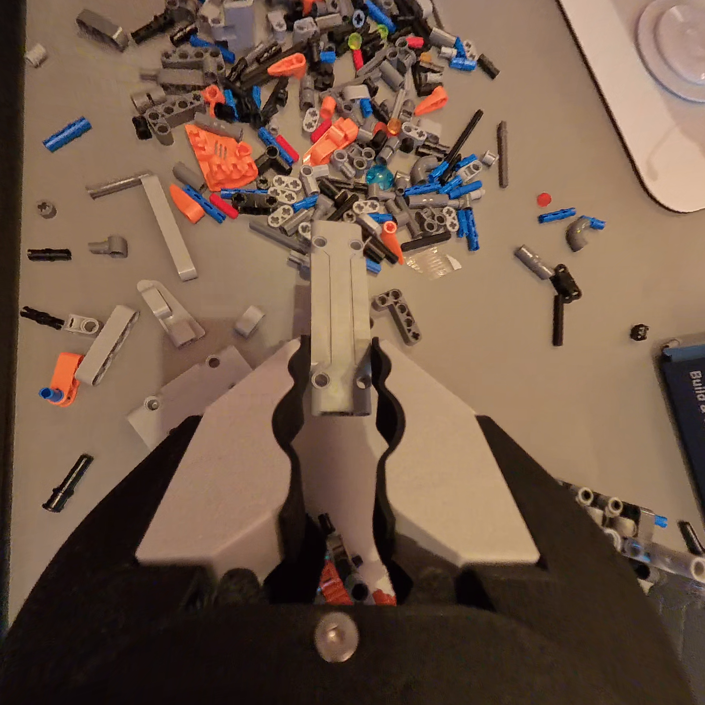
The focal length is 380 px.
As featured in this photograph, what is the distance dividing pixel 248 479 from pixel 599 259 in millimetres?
260

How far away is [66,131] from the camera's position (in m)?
0.185

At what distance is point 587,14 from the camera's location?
0.942 feet

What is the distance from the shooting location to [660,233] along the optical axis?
0.861ft

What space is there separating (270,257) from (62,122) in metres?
0.121

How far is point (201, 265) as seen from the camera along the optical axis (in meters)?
0.190

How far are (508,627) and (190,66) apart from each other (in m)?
0.269

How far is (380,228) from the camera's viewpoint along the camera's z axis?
20.9 centimetres

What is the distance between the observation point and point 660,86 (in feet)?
0.942

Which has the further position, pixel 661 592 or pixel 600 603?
pixel 661 592

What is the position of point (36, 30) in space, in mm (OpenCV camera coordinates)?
(-162, -163, 199)

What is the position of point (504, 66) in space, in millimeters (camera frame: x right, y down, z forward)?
(99, -186, 265)

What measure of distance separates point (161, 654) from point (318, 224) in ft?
0.509

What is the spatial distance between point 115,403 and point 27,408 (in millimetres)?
35

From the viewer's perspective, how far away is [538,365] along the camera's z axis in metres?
0.220

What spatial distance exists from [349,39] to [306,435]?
0.231 meters

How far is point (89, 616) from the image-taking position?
0.051 metres

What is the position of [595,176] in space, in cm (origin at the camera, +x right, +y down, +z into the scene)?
(15.8, -11.4, 26.1)

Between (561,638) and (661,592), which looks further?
(661,592)

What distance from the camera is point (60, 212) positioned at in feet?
0.594
